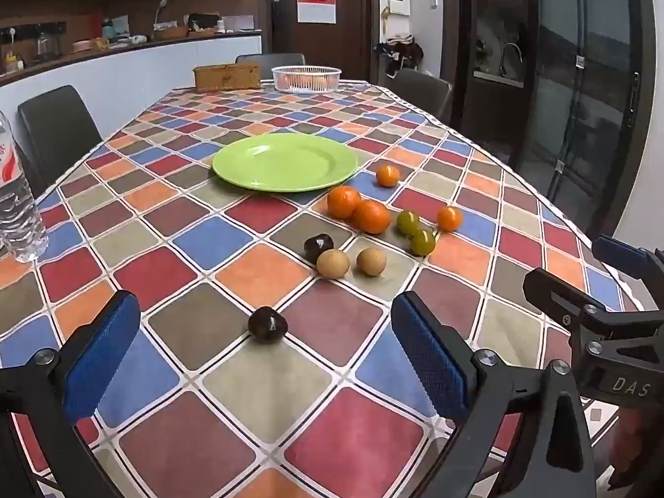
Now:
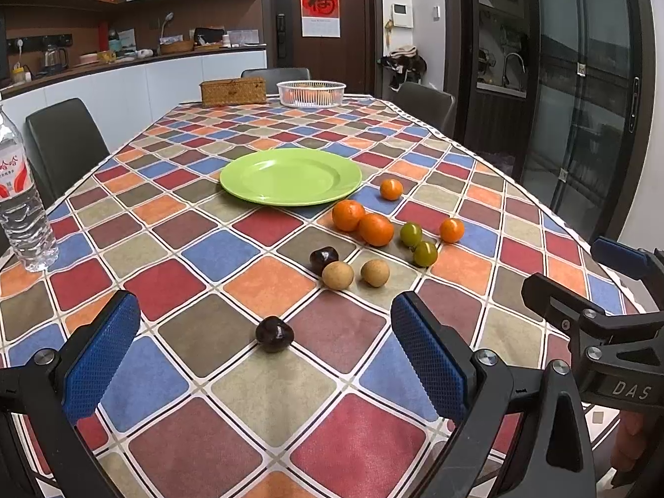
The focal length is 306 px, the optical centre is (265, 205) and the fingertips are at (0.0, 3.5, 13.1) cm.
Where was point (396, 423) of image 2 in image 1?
[394, 418]
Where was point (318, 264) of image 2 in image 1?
[313, 252]
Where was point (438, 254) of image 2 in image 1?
[436, 242]
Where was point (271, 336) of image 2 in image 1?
[264, 328]
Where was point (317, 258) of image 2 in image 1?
[312, 246]
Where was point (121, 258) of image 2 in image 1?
[111, 246]
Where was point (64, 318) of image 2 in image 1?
[54, 310]
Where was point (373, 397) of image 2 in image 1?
[370, 391]
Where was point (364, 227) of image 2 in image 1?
[360, 214]
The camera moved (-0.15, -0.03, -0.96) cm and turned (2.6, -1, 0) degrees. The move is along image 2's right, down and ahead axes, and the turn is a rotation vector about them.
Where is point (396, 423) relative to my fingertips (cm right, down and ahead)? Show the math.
Same point in image 1: (394, 418)
Lens distortion: too large to triangulate
Depth by eye ≈ 15.3 cm
Right of the camera ≈ 8.8 cm
Down from the camera ≈ 14.6 cm
Offset = (right, down, depth) − fingertips = (8.8, 14.6, 15.3) − (0.0, 3.5, 13.1) = (8.8, 11.1, 2.2) cm
If I closed now, would that point be between the fingertips? no
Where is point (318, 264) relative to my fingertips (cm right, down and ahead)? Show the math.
Same point in image 1: (313, 252)
Lens distortion: small
With the camera's turn undone = (313, 252) rotated by (-2.6, 1, 0) degrees = (319, 266)
Shift in y = 266 − 264 = 2 px, too small to triangulate
Depth by eye ≈ 28.8 cm
Right of the camera ≈ 5.1 cm
Down from the camera ≈ 5.7 cm
Offset = (right, down, depth) − fingertips = (5.1, 5.7, 28.8) − (0.0, 3.5, 13.1) = (5.1, 2.2, 15.7) cm
If I closed now, would that point be between the fingertips? no
